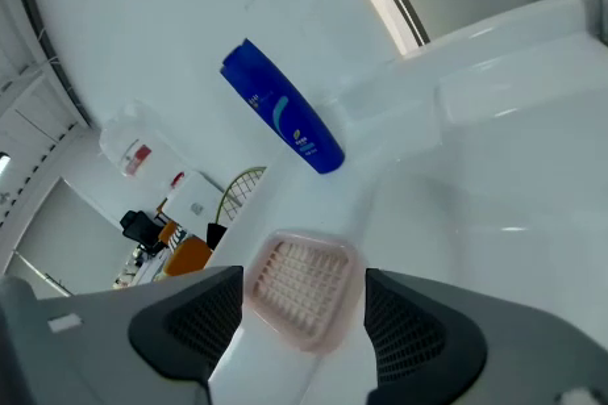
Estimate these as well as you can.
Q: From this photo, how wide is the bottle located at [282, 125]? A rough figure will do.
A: Around 5 centimeters across.
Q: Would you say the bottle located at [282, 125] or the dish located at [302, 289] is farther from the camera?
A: Probably the bottle.
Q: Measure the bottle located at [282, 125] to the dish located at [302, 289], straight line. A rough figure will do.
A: roughly 17 centimeters
